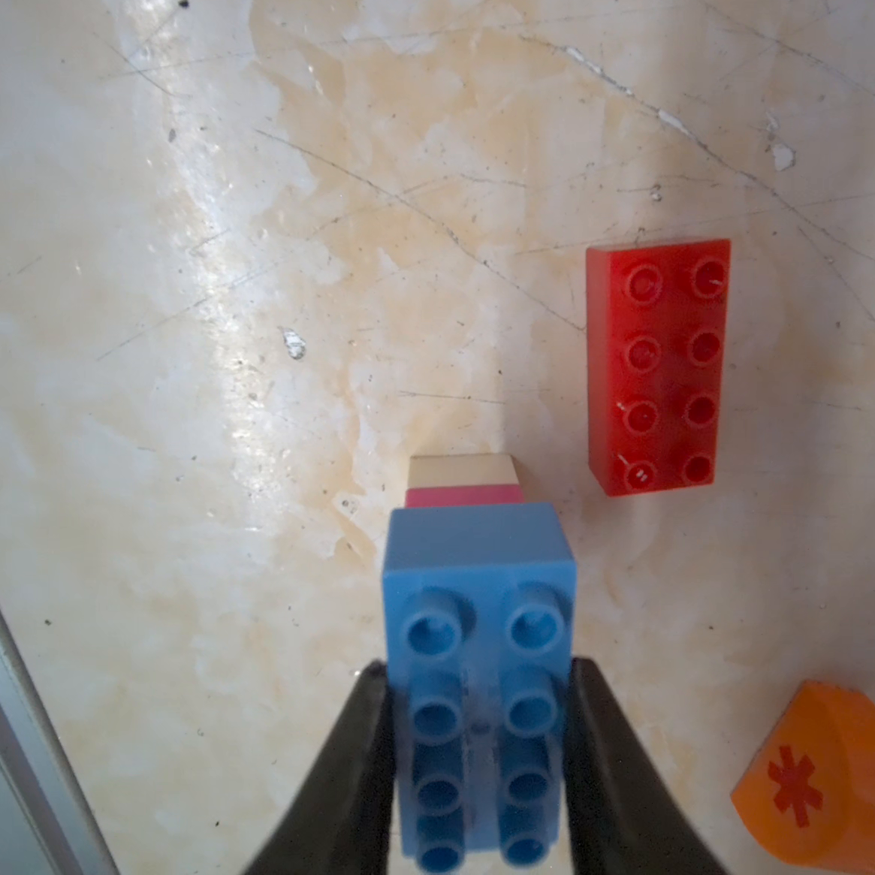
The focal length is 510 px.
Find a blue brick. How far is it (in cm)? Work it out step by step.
Pixel: (481, 579)
Endpoints: (393, 691), (565, 684)
Size in the image = sqrt((565 - 393)^2 + (691 - 684)^2) = 172 px
True size: about 2.9 cm
Depth = focal length * true size / size in the image = 510 * 2.9 / 172 = 8.6 cm
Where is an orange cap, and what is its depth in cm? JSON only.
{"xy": [826, 801], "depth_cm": 18.2}
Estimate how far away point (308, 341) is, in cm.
14.3
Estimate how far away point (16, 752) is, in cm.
18.0
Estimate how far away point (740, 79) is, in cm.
13.1
